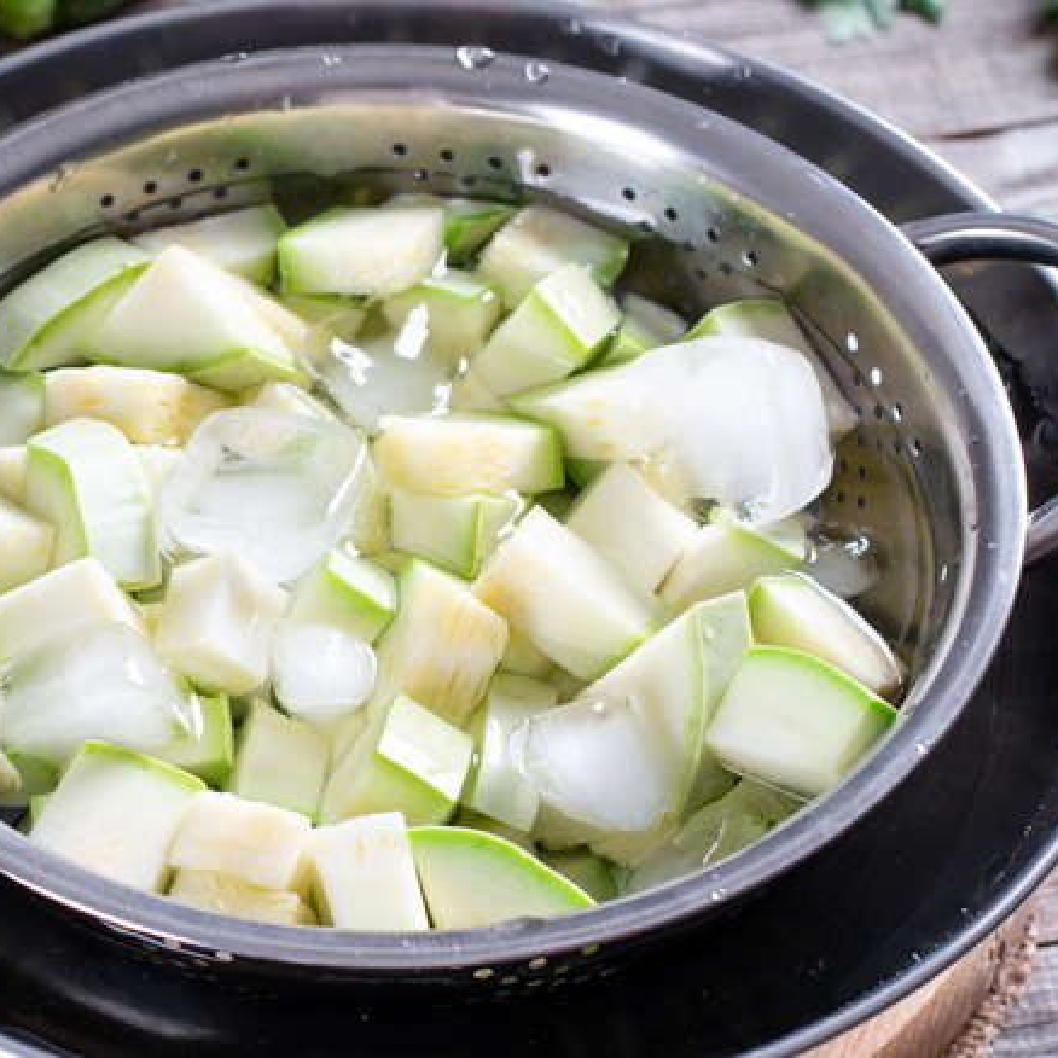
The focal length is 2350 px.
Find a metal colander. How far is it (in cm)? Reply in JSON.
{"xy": [353, 155], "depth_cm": 49.8}
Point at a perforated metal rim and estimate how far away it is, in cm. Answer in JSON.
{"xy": [339, 948], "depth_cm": 37.7}
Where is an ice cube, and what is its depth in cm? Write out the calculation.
Location: (733, 421)
Edges: (621, 365), (829, 477)
Apparent size = sqrt((829 - 621)^2 + (477 - 365)^2) = 236 px
Actual size ≈ 4.6 cm
Depth = focal length * actual size / apparent size = 2350 * 4.6 / 236 = 45.8 cm
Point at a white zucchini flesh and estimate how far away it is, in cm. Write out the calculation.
Location: (793, 721)
Edges: (713, 718), (890, 725)
Apparent size = sqrt((890 - 713)^2 + (725 - 718)^2) = 177 px
Actual size ≈ 3.1 cm
Depth = focal length * actual size / apparent size = 2350 * 3.1 / 177 = 41.2 cm
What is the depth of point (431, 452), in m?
0.460
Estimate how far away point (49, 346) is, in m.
0.487
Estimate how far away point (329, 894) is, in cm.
40.8
